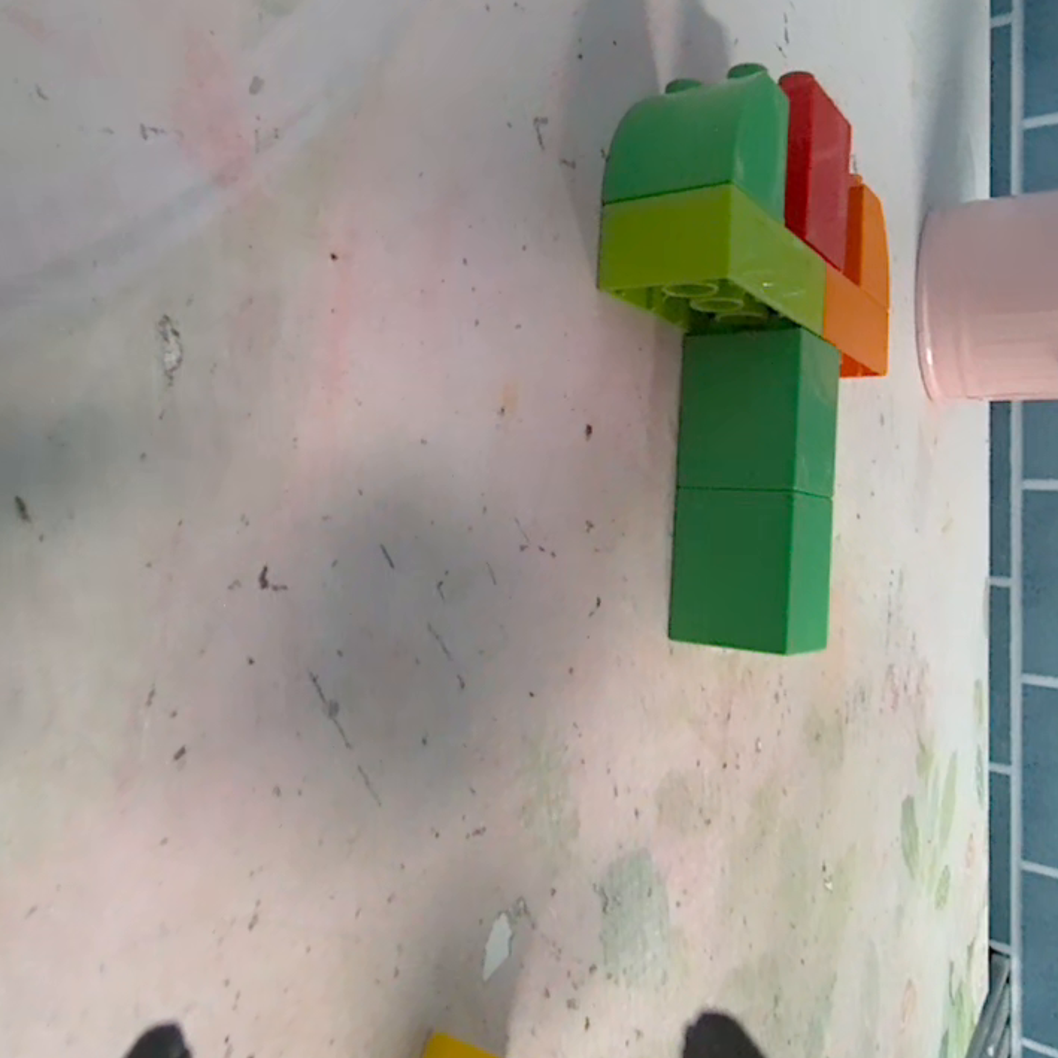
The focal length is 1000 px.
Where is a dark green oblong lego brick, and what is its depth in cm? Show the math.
Pixel: (705, 135)
Edges: (614, 129), (787, 145)
Size in pixels = sqrt((787 - 614)^2 + (145 - 129)^2) = 174 px
Real size ≈ 4.0 cm
Distance from the camera = focal length * real size / size in pixels = 1000 * 4.0 / 174 = 23.0 cm
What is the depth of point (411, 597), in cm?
18.5
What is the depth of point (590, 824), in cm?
23.9
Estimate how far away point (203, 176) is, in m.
0.146
